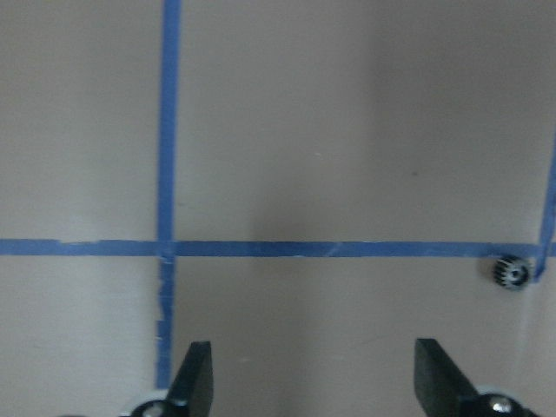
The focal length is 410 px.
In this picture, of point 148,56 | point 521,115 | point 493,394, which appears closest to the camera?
point 493,394

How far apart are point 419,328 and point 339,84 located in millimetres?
165

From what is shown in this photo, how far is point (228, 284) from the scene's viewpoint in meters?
0.25

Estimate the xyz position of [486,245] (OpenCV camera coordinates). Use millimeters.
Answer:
(130, 23, 262)

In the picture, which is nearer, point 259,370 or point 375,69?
point 375,69

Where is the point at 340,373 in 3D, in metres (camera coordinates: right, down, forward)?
(0.037, 0.109, 0.270)

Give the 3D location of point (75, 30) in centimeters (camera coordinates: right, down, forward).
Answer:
(-11.4, -9.7, 21.9)

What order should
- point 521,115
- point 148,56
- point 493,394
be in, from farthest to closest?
1. point 521,115
2. point 148,56
3. point 493,394

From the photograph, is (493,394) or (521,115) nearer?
(493,394)

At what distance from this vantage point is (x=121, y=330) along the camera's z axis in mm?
253

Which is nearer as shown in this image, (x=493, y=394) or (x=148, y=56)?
(x=493, y=394)

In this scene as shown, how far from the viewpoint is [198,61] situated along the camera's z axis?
22.7cm

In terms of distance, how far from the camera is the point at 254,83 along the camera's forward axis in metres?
0.23

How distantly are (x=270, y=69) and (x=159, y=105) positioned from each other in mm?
67

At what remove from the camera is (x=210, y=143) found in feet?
0.78

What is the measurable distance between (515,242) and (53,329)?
298 millimetres

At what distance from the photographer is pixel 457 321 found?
0.879 ft

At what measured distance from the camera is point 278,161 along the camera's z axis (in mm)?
241

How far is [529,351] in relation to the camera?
277mm

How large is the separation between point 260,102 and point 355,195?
7.9 cm

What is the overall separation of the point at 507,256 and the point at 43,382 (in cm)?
30.9

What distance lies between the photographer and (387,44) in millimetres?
232

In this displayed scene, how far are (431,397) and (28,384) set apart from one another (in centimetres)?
25.0
